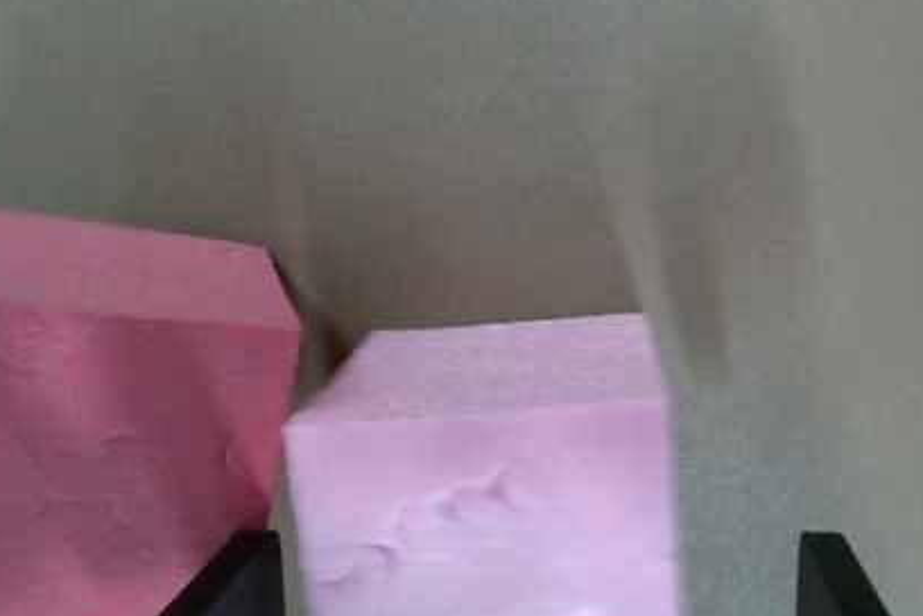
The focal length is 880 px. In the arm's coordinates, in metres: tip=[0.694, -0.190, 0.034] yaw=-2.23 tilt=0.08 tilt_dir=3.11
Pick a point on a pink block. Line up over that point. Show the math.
Pink block: at (78, 386)
Spot straight below the gripper: (540, 581)
Error right in the image ~ -0.069 m
Error up in the image ~ 0.047 m
Image right, in the arm's axes = (cos(yaw), sin(yaw)) = (cos(-2.23), sin(-2.23)) = (-0.612, -0.790)
Image up, in the arm's axes = (-sin(yaw), cos(yaw)) = (0.790, -0.612)
Move = error right * image right + error up * image up = -0.069 * (-0.612, -0.790) + 0.047 * (0.790, -0.612) = (0.079, 0.026) m
Goal = tip + move = (0.694, -0.190) + (0.079, 0.026) = (0.773, -0.164) m
Length of the move = sqrt(0.079**2 + 0.026**2) = 0.083 m
Lined up to begin with (within 0.02 m)? 0.083 >= 0.02, so no
